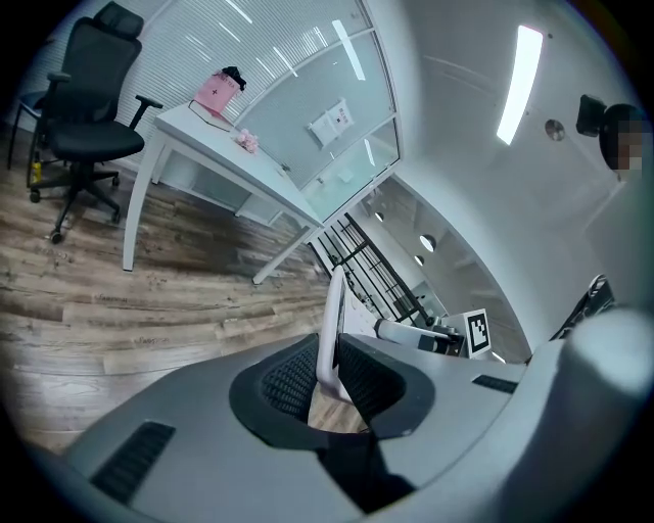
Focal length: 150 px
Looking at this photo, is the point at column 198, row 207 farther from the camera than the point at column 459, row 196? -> no
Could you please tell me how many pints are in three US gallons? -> There are 24 US pints in three US gallons.
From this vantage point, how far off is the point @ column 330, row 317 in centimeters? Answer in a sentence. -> By my estimate, the point @ column 330, row 317 is 11 cm from the camera.
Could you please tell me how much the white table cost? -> I'm sorry, but the photo can't show how much the white table cost.
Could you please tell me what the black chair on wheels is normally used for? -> Sitting at a desk
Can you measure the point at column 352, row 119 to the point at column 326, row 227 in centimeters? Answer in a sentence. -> The real-world distance between the point at column 352, row 119 and the point at column 326, row 227 is approximately 190 cm.
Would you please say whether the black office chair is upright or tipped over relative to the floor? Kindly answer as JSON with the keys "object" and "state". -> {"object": "black office chair", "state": "upright"}
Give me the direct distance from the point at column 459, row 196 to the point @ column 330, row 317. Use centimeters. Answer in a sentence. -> The actual distance between the point at column 459, row 196 and the point @ column 330, row 317 is close to 330 cm.
